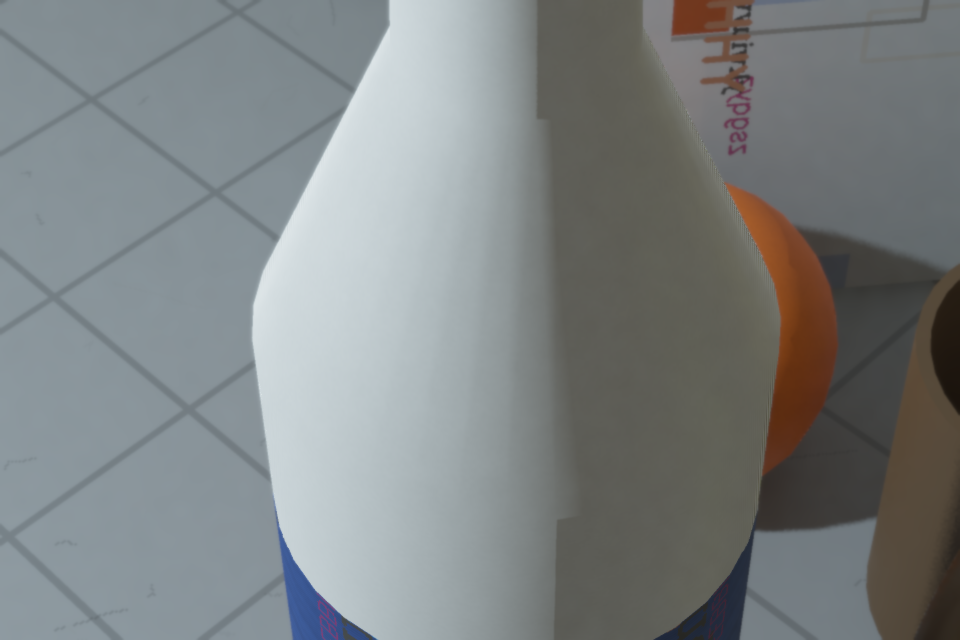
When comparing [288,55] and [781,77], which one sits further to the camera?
[288,55]

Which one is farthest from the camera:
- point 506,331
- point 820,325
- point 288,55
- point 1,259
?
point 288,55

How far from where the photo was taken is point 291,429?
28.8cm

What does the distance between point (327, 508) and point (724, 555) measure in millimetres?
60

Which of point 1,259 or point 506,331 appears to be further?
point 1,259

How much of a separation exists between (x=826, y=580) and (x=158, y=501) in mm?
163

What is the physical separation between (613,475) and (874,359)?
281 mm

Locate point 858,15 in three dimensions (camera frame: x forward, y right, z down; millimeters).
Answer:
(491, 89, -71)

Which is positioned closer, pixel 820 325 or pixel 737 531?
pixel 737 531

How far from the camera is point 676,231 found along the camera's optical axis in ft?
0.888

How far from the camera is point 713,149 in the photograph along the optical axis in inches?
20.39

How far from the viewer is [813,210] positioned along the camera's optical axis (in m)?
0.537

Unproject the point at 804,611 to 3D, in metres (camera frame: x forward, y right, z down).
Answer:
(0.491, 0.076, 0.068)

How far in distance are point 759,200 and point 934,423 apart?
87 millimetres

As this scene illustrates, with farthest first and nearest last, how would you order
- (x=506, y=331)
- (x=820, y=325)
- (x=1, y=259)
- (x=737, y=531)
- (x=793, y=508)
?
1. (x=1, y=259)
2. (x=793, y=508)
3. (x=820, y=325)
4. (x=737, y=531)
5. (x=506, y=331)

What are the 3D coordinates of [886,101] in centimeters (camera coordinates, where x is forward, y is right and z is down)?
(51.2, 9.9, -5.3)

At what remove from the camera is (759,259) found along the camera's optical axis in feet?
0.982

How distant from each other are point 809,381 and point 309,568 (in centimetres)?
19.5

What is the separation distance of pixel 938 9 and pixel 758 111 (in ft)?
0.161

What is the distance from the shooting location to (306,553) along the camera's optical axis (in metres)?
0.309

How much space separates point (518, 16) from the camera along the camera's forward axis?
0.243 m

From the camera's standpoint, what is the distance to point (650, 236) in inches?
10.52

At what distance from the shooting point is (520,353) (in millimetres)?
267
